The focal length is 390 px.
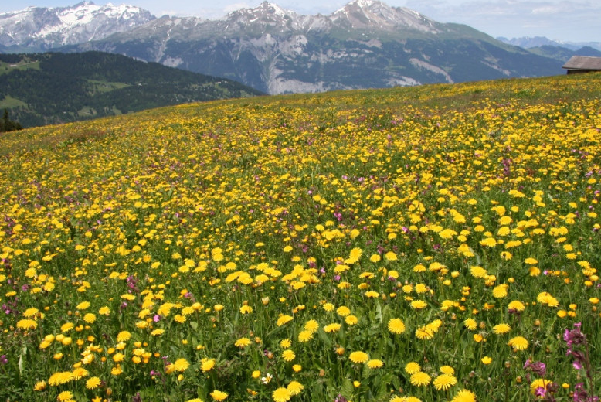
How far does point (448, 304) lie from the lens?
3571mm

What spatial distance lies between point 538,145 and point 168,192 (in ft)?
30.1

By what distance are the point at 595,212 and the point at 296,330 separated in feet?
16.0

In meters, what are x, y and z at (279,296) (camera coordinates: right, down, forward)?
(-0.26, 1.16, 4.74)

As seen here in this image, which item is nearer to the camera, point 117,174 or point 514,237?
point 514,237

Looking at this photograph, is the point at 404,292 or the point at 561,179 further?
the point at 561,179

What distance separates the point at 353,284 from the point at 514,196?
362cm

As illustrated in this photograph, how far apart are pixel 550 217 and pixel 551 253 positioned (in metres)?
0.76

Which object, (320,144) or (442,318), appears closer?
(442,318)

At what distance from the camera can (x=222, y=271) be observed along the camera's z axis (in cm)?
522

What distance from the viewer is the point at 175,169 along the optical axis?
12.6 meters

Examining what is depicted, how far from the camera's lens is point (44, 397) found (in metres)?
3.30

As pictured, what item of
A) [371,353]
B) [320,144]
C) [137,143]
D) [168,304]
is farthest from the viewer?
[137,143]

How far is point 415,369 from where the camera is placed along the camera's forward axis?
2868 millimetres

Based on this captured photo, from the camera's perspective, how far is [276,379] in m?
3.20

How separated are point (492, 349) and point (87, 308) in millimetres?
4705

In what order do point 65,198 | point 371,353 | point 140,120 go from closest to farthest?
point 371,353 < point 65,198 < point 140,120

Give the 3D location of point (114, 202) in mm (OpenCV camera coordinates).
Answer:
(-4499, 30, 9515)

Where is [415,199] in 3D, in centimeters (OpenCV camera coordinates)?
(207, -2, 698)

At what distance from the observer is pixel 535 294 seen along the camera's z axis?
3955 millimetres

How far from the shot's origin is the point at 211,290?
4938 mm

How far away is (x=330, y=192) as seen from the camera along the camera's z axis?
8.38 m

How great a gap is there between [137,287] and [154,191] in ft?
17.3
